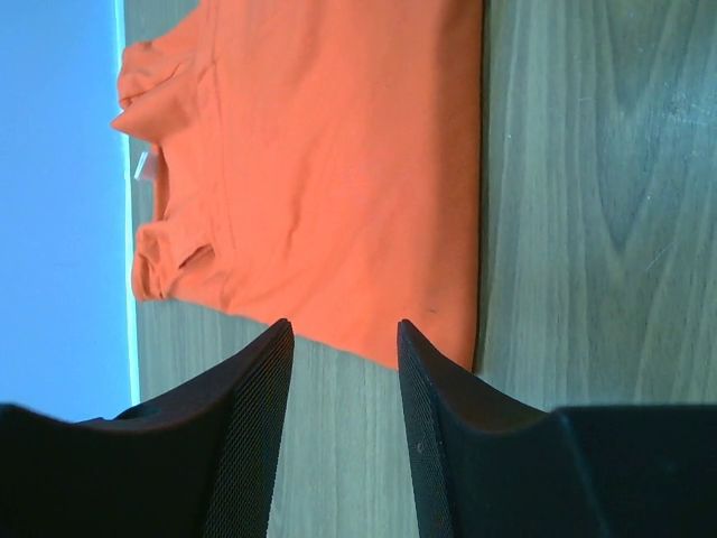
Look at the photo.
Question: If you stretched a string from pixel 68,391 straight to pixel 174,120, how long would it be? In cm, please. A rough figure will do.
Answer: About 38 cm.

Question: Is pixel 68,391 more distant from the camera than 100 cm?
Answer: No.

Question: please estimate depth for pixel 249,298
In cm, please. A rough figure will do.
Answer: About 29 cm.

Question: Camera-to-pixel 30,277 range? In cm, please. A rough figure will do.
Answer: About 50 cm.

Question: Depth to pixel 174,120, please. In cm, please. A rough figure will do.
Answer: About 36 cm.

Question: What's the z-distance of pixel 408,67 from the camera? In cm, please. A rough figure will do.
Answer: About 18 cm.

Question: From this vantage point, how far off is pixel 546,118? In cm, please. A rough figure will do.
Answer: About 16 cm.

